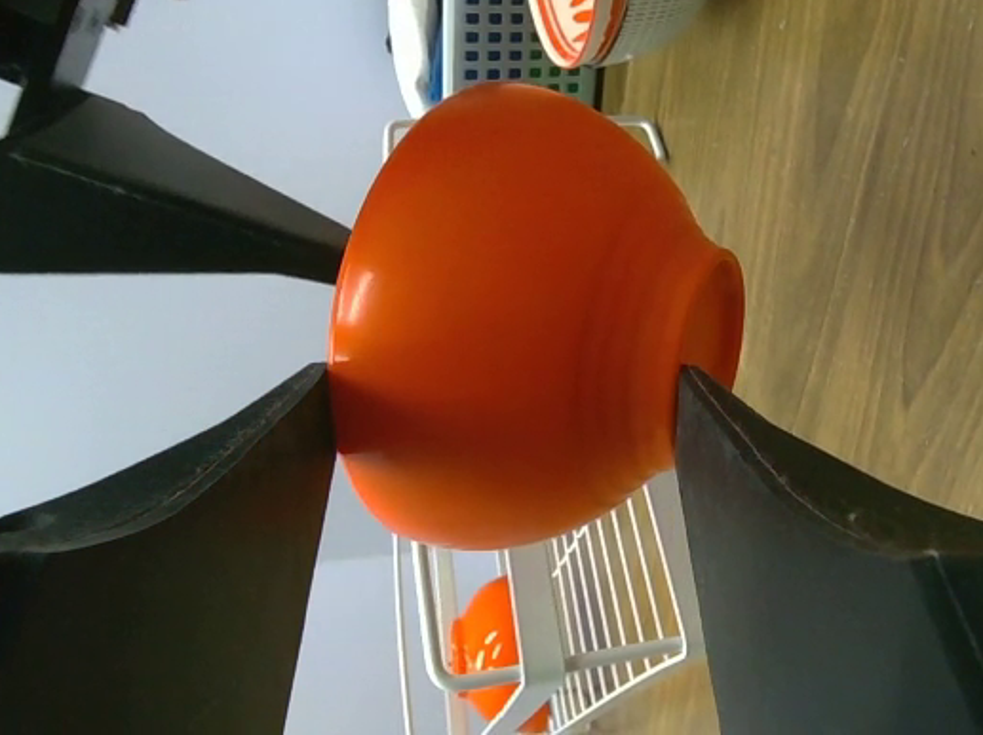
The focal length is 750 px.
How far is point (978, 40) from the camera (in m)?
0.186
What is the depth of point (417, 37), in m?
0.422
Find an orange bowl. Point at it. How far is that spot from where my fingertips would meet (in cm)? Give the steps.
Where the fingertips would meet: at (507, 382), depth ~ 14.9 cm
Orange bowl: at (518, 339), depth ~ 12.9 cm
Forward = object depth - fingertip depth = 12.9 - 14.9 = -2.0 cm
Right of the fingertips ~ 0.3 cm
Down from the fingertips ~ -1.0 cm
Distance = sqrt(forward**2 + right**2 + down**2) = sqrt((-2.0)**2 + 0.3**2 + (-1.0)**2) = 2.3 cm
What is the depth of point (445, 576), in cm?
62.8
